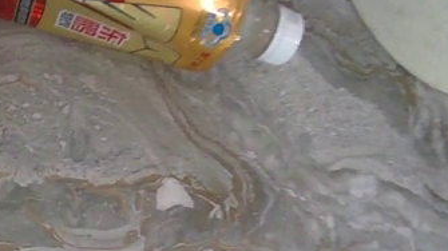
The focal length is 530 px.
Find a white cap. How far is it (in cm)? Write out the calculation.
Pixel: (288, 36)
Endpoints: (273, 64), (295, 12)
Apparent span = √((295 − 273)² + (64 − 12)²) = 56 px
Actual span ≈ 2.8 cm
Distance from the camera = focal length × actual span ÷ apparent span = 530 × 2.8 ÷ 56 = 26.5 cm
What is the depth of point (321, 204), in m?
0.318
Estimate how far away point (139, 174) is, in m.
0.279
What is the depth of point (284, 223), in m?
0.306
